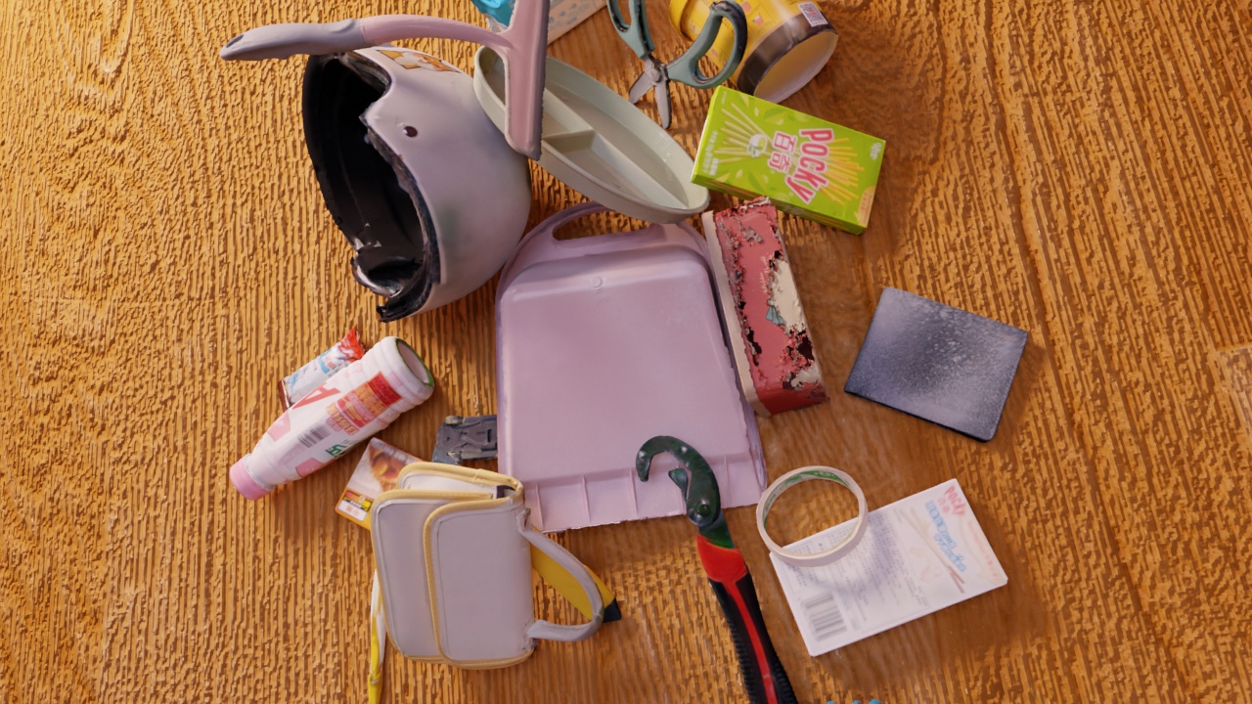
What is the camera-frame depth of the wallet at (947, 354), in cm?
72.9
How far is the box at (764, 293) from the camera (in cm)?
73.5
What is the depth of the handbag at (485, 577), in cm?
70.7
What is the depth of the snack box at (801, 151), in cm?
77.2
